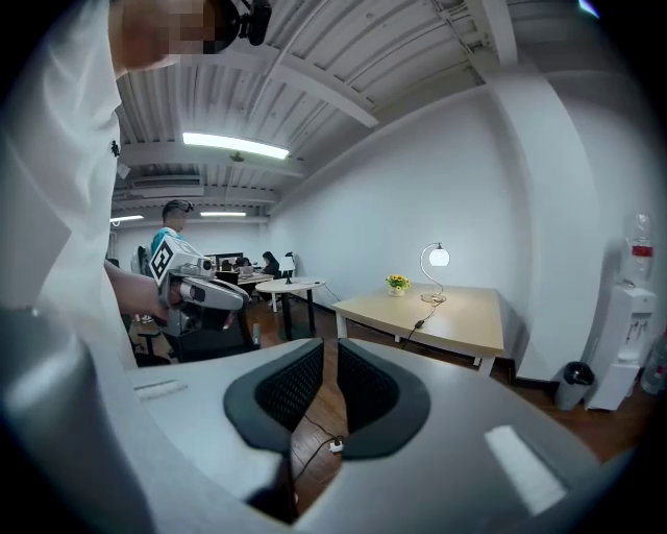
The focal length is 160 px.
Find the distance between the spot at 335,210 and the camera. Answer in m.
The spot at 335,210 sits about 2.491 m away.
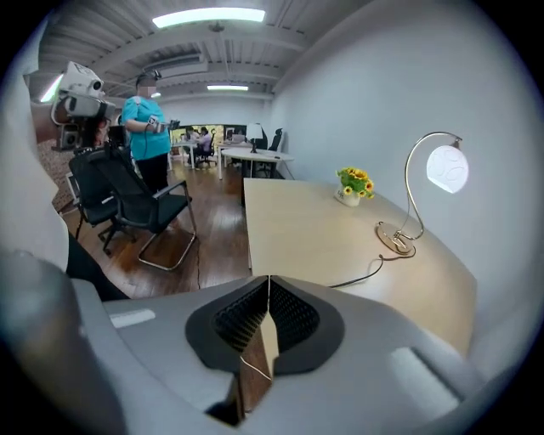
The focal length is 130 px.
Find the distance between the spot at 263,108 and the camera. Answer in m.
The spot at 263,108 sits about 4.107 m away.
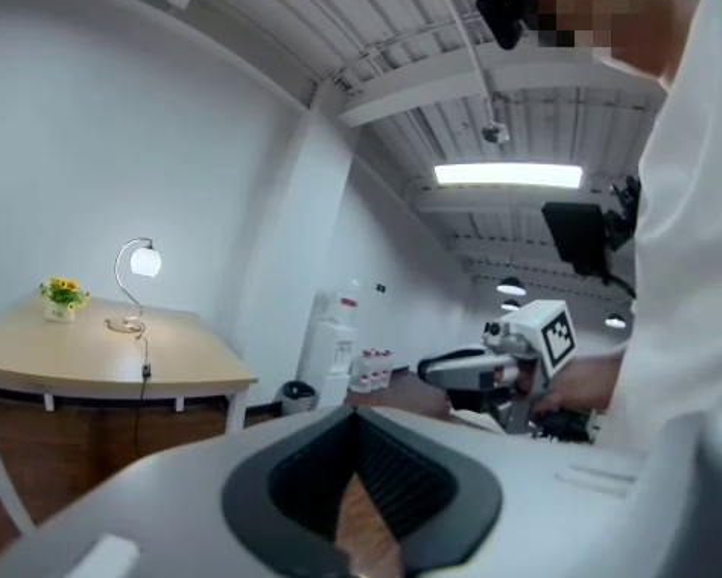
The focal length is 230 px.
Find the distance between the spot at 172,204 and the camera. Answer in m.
The spot at 172,204 sits about 1.122 m away.
